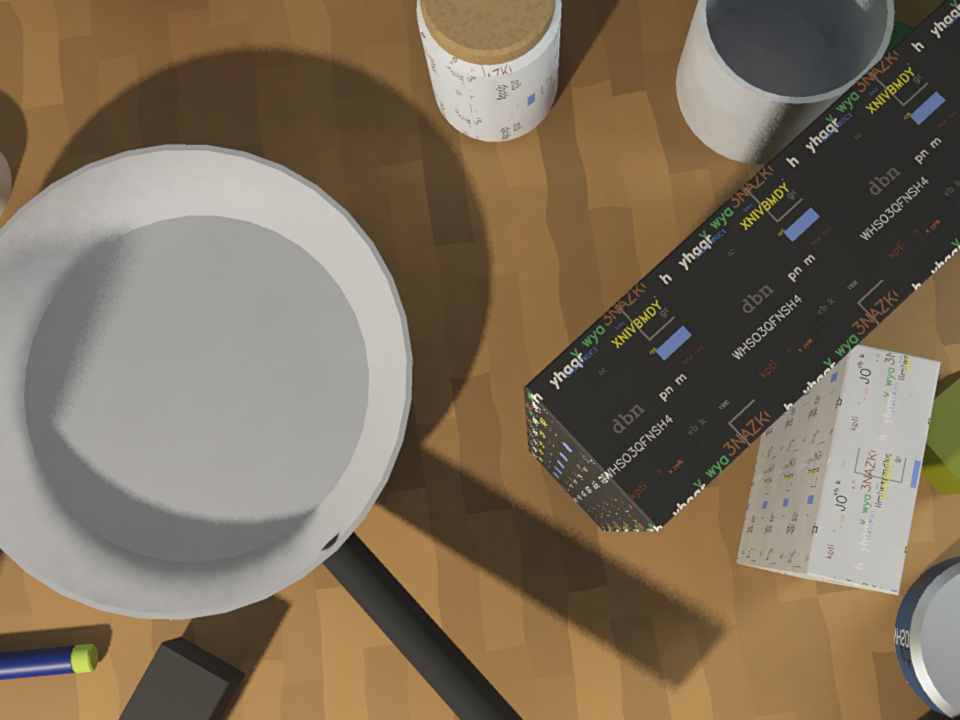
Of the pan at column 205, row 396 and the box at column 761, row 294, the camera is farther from the pan.
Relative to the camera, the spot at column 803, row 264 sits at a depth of 37 cm.
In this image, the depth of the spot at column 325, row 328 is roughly 67 cm.
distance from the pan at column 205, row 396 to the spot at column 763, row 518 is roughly 30 cm
